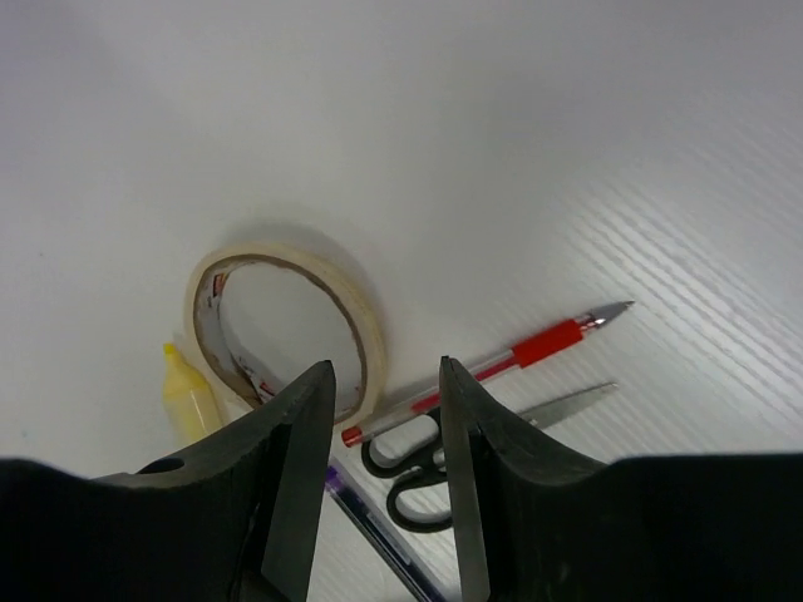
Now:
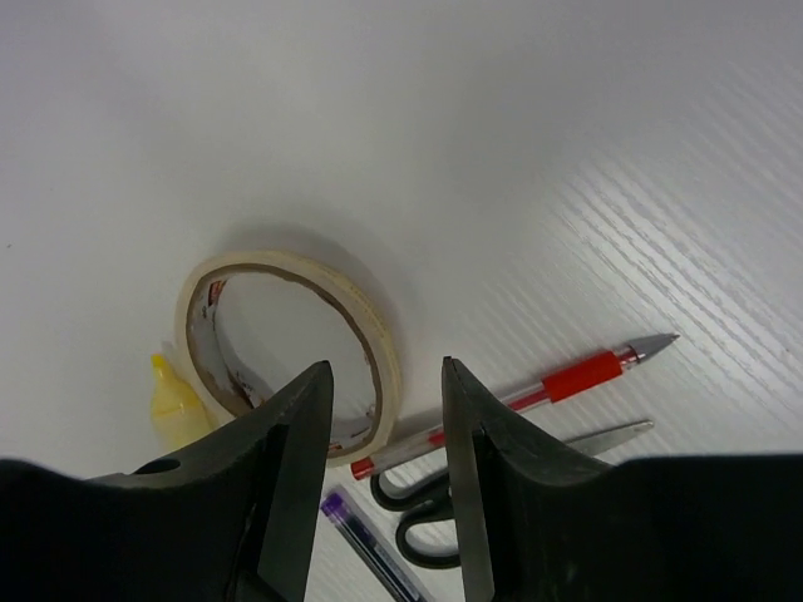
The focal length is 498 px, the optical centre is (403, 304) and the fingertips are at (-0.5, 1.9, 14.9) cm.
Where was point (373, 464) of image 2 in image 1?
[361, 432]
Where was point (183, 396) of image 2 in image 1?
[192, 380]
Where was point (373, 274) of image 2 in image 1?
[357, 261]
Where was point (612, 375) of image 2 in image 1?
[574, 340]
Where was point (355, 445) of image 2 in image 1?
[344, 414]
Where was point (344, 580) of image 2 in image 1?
[342, 549]
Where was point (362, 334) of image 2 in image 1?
[348, 314]
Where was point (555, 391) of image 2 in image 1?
[523, 358]
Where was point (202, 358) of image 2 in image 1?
[208, 343]
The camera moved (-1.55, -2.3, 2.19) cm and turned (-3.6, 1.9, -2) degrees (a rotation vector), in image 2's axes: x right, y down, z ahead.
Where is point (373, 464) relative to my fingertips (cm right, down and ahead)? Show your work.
Match in image 1: (361, 432)
Lens distortion: small
Without the rotation = (361, 432) rotated by (3.6, -1.9, 2) degrees = (341, 398)
Disparity in y = 398 - 464 = -66 px
Pixels from centre = 398 - 304 = 94 px
Depth = (focal length × move down - pixels from centre × move ahead) / disparity = (498 × (-2.3) - 94 × 2.19) / (-66) = (-1145.4 - 205.86) / (-66) = -1351.26 / (-66) = 20.5 cm
Right of the camera = (x - centre x) × depth / focal length = (373 - 403) × 20.5 / 498 = -1.2 cm
Down from the camera = (y - centre y) × depth / focal length = (464 - 304) × 20.5 / 498 = 6.6 cm
Offset = (right, down, depth) - fingertips = (-1.2, 6.6, 20.5) - (-0.5, 1.9, 14.9) = (-0.7, 4.7, 5.6) cm
Between the fingers? no
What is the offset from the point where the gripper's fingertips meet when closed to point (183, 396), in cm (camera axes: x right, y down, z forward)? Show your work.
Match in image 1: (192, 380)
Lens distortion: small
Without the rotation = (192, 380) rotated by (3.6, -1.9, 2) degrees = (172, 341)
Disparity in y = 341 - 396 = -55 px
Pixels from centre = 341 - 304 = 37 px
Depth = (focal length × move down - pixels from centre × move ahead) / disparity = (498 × (-2.3) - 37 × 2.19) / (-55) = (-1145.4 - 81.03) / (-55) = -1226.43 / (-55) = 22.3 cm
Right of the camera = (x - centre x) × depth / focal length = (183 - 403) × 22.3 / 498 = -9.9 cm
Down from the camera = (y - centre y) × depth / focal length = (396 - 304) × 22.3 / 498 = 4.1 cm
Offset = (right, down, depth) - fingertips = (-9.9, 4.1, 22.3) - (-0.5, 1.9, 14.9) = (-9.4, 2.2, 7.4) cm
Between the fingers? no
